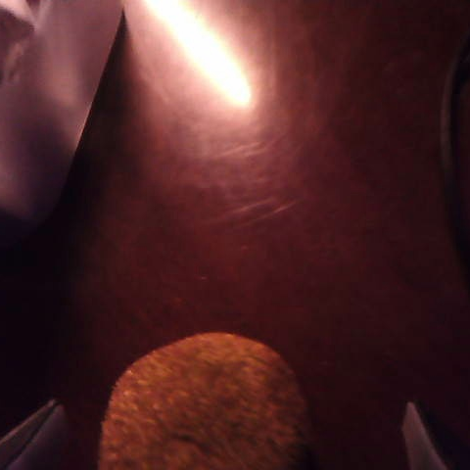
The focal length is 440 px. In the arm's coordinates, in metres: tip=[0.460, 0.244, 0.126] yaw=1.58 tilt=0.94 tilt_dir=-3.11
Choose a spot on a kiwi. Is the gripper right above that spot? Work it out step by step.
Kiwi: pixel (204, 406)
Going straight down, the gripper lands at: (243, 408)
Error right in the picture: about -0.010 m
Error up in the picture: about 0.000 m
Picture right, in the arm's axes = (cos(yaw), sin(yaw)) = (cos(1.58), sin(1.58)) = (-0.009, 1.000)
Picture up, in the arm's axes = (-sin(yaw), cos(yaw)) = (-1.000, -0.009)
Move = error right * picture right + error up * picture up = -0.010 * (-0.009, 1.000) + 0.000 * (-1.000, -0.009) = (0.000, -0.010) m
Target = tip + move = (0.460, 0.244) + (0.000, -0.010) = (0.460, 0.234) m
Length of the move = sqrt(0.000^2 + (-0.010)^2) = 0.010 m
Lined up (within 0.02 m)? 0.010 < 0.02, so yes
